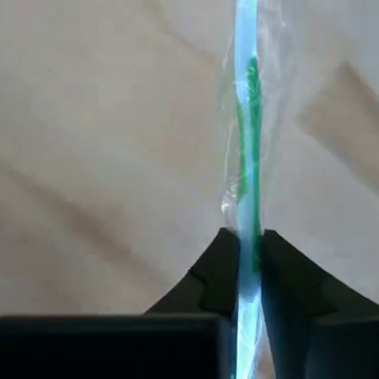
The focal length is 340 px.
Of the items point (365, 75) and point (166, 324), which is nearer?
point (166, 324)

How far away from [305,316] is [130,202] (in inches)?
3.69

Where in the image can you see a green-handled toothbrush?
(248,138)

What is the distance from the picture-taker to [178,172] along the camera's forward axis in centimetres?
13.8

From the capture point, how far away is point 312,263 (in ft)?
0.259

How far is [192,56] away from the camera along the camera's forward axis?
13.2 cm

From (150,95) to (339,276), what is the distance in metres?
0.108

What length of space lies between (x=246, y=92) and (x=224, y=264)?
8.0 centimetres

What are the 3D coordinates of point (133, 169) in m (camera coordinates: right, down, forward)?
(-0.022, -0.008, 0.138)

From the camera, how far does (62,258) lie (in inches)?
5.62

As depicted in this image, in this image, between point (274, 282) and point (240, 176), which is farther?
point (240, 176)

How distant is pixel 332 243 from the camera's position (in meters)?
0.139

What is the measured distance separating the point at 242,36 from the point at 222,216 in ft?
0.234

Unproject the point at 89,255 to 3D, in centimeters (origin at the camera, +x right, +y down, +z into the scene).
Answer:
(-4.1, 2.7, 14.2)

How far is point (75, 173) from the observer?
0.139 meters

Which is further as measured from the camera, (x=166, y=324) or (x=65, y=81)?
(x=65, y=81)

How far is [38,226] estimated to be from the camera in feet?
0.464

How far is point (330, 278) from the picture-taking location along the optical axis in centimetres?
7.1
